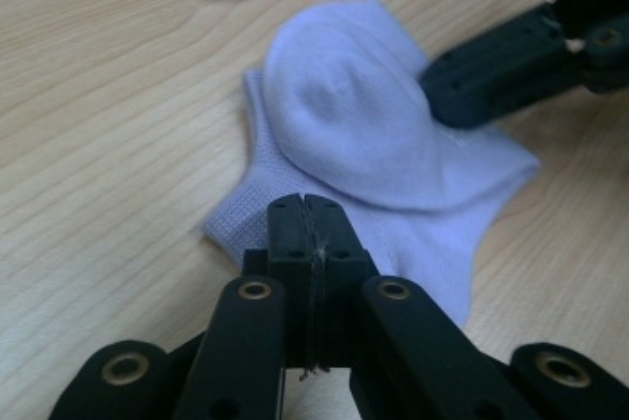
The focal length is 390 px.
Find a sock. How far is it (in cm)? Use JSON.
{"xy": [350, 143], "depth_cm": 10.6}
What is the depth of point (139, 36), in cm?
14.5
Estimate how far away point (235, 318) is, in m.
0.06
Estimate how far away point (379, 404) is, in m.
0.06
